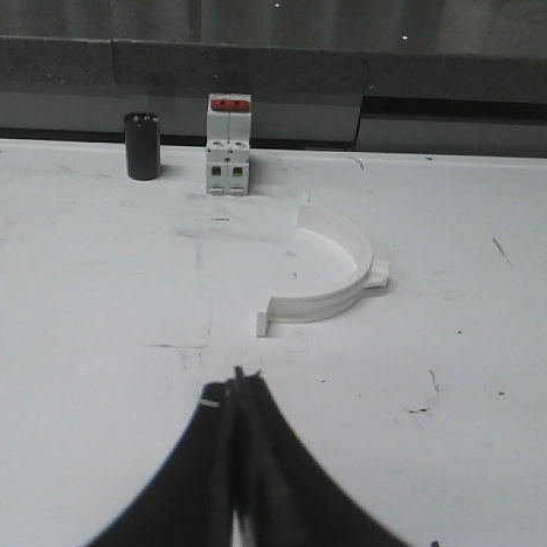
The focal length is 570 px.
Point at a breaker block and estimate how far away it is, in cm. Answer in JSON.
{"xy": [228, 145], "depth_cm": 46.5}
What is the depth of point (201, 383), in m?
0.315
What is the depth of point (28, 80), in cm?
52.1
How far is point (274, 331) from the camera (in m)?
0.352
